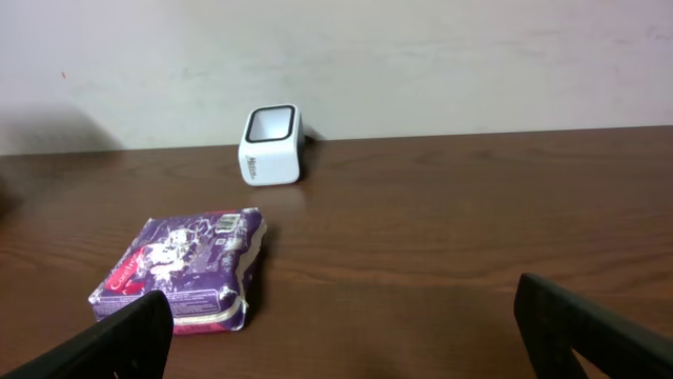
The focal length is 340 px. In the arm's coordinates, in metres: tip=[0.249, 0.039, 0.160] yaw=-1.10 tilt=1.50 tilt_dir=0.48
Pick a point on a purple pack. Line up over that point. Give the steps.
Purple pack: at (190, 257)
Going straight down, the gripper lands: below the image
Error right in the image ≈ -0.140 m
Error up in the image ≈ 0.166 m
Image right, in the arm's axes = (cos(yaw), sin(yaw)) = (cos(-1.10), sin(-1.10)) = (0.454, -0.891)
Image up, in the arm's axes = (-sin(yaw), cos(yaw)) = (0.891, 0.454)
Move = error right × image right + error up × image up = -0.140 × (0.454, -0.891) + 0.166 × (0.891, 0.454) = (0.084, 0.200) m
New position = tip + move = (0.249, 0.039) + (0.084, 0.200) = (0.333, 0.239) m
Length of the move = √(0.084² + 0.200²) = 0.217 m
Lined up to begin with (within 0.02 m)? 0.217 ≥ 0.02, so no
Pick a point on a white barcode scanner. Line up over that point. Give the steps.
White barcode scanner: at (271, 141)
Going straight down, the gripper lands: below the image
Error right in the image ≈ -0.103 m
Error up in the image ≈ 0.399 m
Image right, in the arm's axes = (cos(yaw), sin(yaw)) = (cos(-1.10), sin(-1.10)) = (0.454, -0.891)
Image up, in the arm's axes = (-sin(yaw), cos(yaw)) = (0.891, 0.454)
Move = error right × image right + error up × image up = -0.103 × (0.454, -0.891) + 0.399 × (0.891, 0.454) = (0.309, 0.273) m
New position = tip + move = (0.249, 0.039) + (0.309, 0.273) = (0.558, 0.312) m
Length of the move = √(0.309² + 0.273²) = 0.412 m
Lined up to begin with (within 0.02 m)? 0.412 ≥ 0.02, so no
